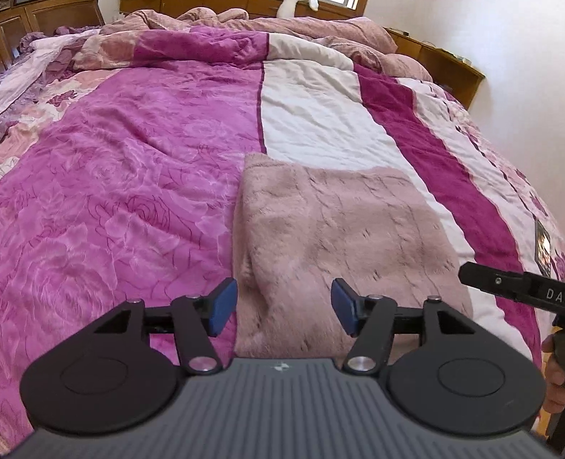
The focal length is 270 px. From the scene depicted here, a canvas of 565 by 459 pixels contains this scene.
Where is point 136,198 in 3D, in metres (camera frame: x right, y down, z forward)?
(-0.161, -0.033, 0.264)

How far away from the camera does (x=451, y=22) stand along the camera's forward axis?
1.693 m

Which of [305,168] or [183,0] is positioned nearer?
[305,168]

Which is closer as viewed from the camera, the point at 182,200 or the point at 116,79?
the point at 182,200

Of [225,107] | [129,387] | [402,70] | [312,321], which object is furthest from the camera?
[402,70]

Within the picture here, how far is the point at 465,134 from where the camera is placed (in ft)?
2.427

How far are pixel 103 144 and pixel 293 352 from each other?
1.240 feet

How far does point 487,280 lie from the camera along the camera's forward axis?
0.154 meters

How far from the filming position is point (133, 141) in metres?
0.331

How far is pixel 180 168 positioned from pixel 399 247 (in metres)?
0.272

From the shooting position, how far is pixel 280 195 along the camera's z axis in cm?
25.6

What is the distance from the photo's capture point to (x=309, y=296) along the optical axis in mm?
189

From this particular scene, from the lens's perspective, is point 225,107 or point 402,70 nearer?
point 225,107

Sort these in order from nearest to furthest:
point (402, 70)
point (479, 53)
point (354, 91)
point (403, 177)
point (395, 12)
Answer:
point (403, 177) → point (354, 91) → point (402, 70) → point (479, 53) → point (395, 12)

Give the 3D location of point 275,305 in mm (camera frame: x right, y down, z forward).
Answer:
(-5, 52, 177)

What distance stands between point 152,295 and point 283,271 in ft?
0.371

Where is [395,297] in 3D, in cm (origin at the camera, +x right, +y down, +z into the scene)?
(9.5, 5.8, 20.9)

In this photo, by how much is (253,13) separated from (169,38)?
70.35 inches

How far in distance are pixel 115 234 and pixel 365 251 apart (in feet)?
0.790

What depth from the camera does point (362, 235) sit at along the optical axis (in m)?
0.249

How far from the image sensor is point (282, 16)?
5.529 ft

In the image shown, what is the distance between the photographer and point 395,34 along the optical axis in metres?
1.880

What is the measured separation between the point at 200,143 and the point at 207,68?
0.380 metres
